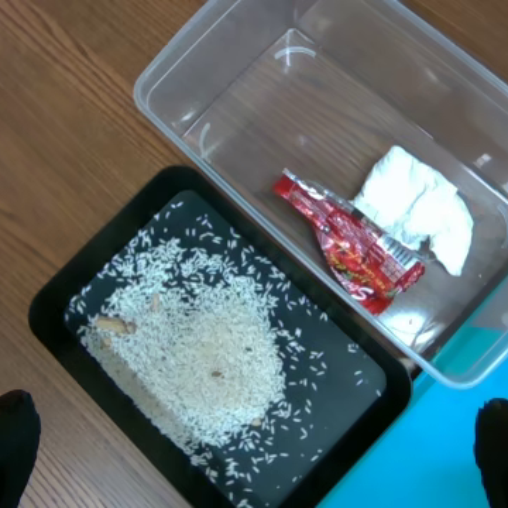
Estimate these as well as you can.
Question: open gripper how much for the white napkin, in centimeters? Roughly is fine. Reply in plain English.
Answer: Looks like 6cm.

Question: Edge to edge, how wide is the rice, in centimeters? Roughly is fine. Reply in plain English.
Answer: Roughly 19cm.

Question: distance the white napkin located at (409, 202) and the black tray located at (353, 414)
Measure in centimeters. Roughly is fine. Reply in plain English.
Answer: Roughly 18cm.

